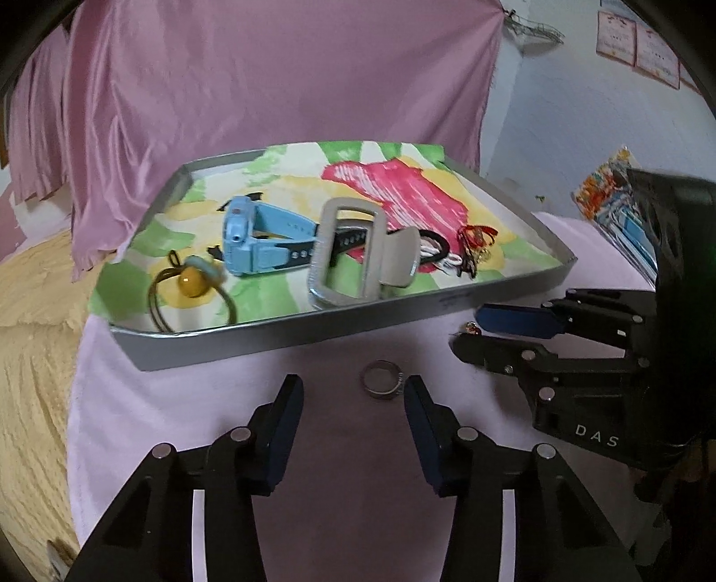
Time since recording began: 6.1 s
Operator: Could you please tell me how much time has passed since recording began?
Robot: 6.1 seconds.
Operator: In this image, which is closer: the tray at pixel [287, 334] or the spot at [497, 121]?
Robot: tray at pixel [287, 334]
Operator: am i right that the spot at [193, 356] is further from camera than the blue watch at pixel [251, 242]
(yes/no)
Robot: no
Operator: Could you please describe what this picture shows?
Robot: Black grippers reach over a cloth-covered surface where a small ring lies in front of a grey tray holding a blue watch, a hair tie and other small accessories, with pink fabric hanging behind.
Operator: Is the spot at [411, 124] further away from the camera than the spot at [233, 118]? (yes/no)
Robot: yes
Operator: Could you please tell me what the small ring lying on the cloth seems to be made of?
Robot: It seems to be made of metal.
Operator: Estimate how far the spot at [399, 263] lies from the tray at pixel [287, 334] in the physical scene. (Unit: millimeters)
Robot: 65
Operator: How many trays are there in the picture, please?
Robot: Just one tray.
